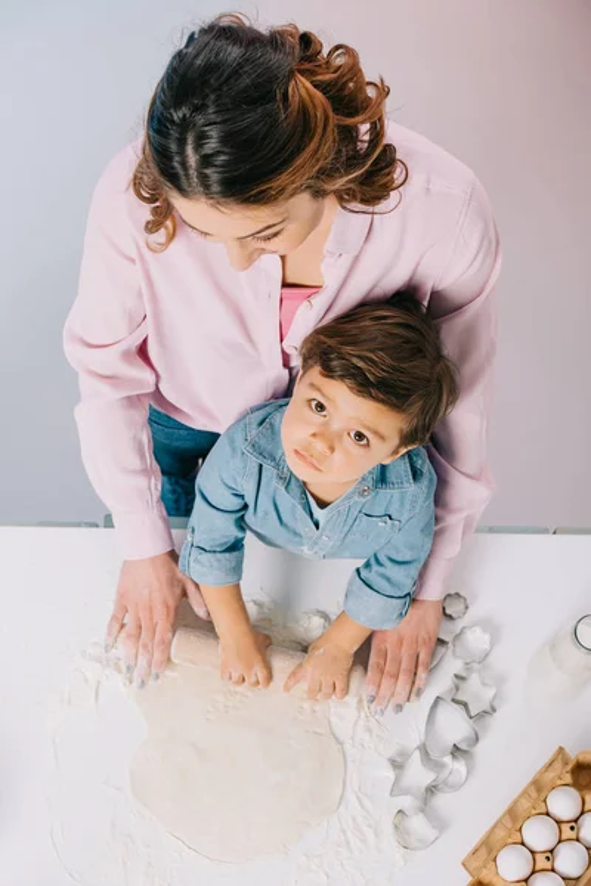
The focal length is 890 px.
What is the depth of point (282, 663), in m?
1.00
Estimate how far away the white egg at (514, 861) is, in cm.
84.3
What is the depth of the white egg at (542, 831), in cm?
85.2
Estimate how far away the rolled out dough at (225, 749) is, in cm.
94.6
